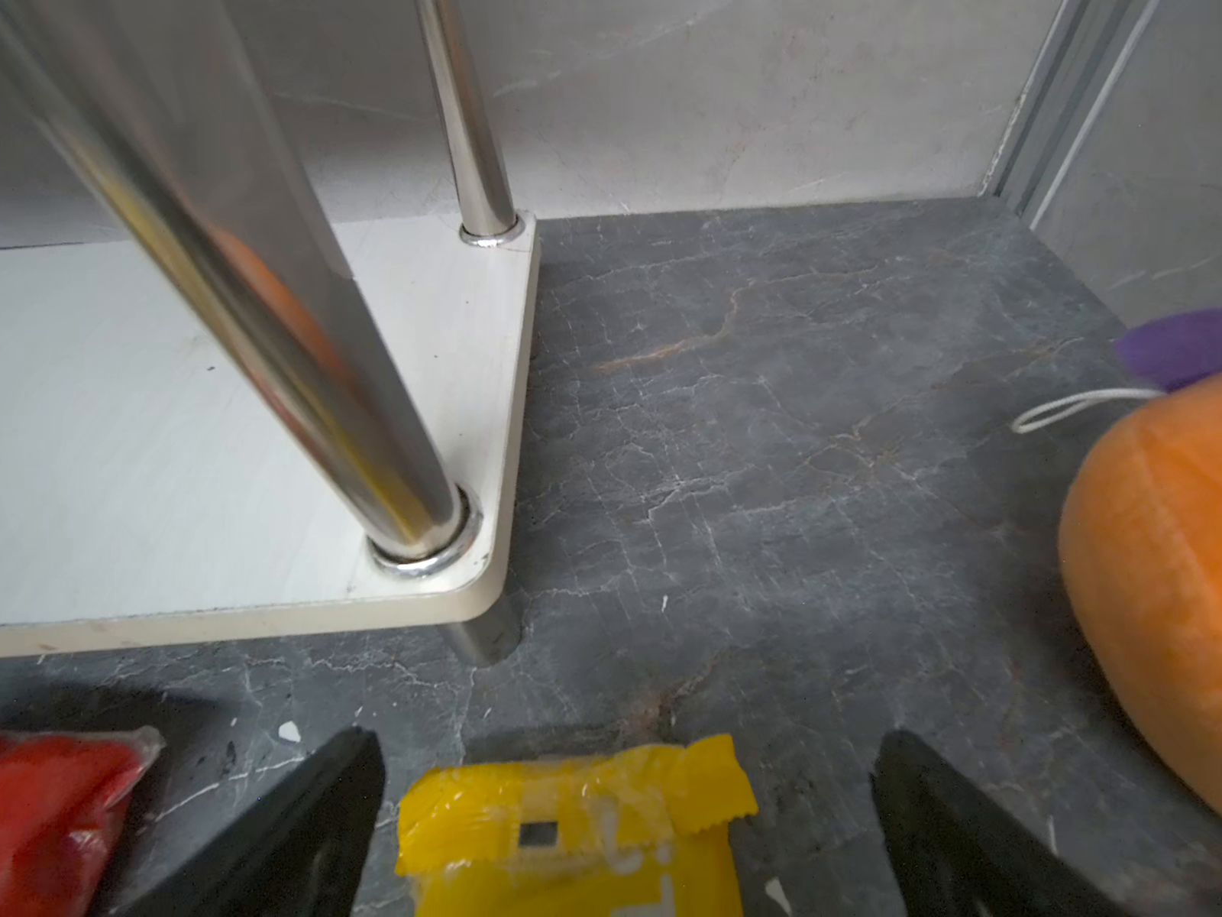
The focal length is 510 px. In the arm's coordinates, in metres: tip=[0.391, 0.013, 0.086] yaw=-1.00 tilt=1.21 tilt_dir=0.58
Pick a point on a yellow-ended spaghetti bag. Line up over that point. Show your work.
Yellow-ended spaghetti bag: at (580, 835)
Spot straight below the gripper: (631, 816)
Gap right in the picture ≈ -0.014 m
Gap up in the picture ≈ -0.004 m
Picture right, in the arm's axes = (cos(yaw), sin(yaw)) = (cos(-1.00), sin(-1.00)) = (0.540, -0.841)
Picture up, in the arm's axes = (-sin(yaw), cos(yaw)) = (0.841, 0.540)
Move = gap right × picture right + gap up × picture up = -0.014 × (0.540, -0.841) + (-0.004) × (0.841, 0.540) = (-0.011, 0.010) m
New position = tip + move = (0.391, 0.013) + (-0.011, 0.010) = (0.380, 0.023) m
Length of the move = √((-0.011)² + 0.010²) = 0.015 m
Lined up before the move (within 0.02 m)? 0.015 < 0.02, so yes
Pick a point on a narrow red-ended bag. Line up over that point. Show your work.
Narrow red-ended bag: at (26, 794)
Spot straight below the gripper: (631, 816)
Gap right in the picture ≈ -0.159 m
Gap up in the picture ≈ 0.004 m
Picture right, in the arm's axes = (cos(yaw), sin(yaw)) = (cos(-1.00), sin(-1.00)) = (0.540, -0.841)
Picture up, in the arm's axes = (-sin(yaw), cos(yaw)) = (0.841, 0.540)
Move = gap right × picture right + gap up × picture up = -0.159 × (0.540, -0.841) + 0.004 × (0.841, 0.540) = (-0.082, 0.136) m
New position = tip + move = (0.391, 0.013) + (-0.082, 0.136) = (0.309, 0.149) m
Length of the move = √((-0.082)² + 0.136²) = 0.159 m
Lined up before the move (within 0.02 m)? 0.159 ≥ 0.02, so no
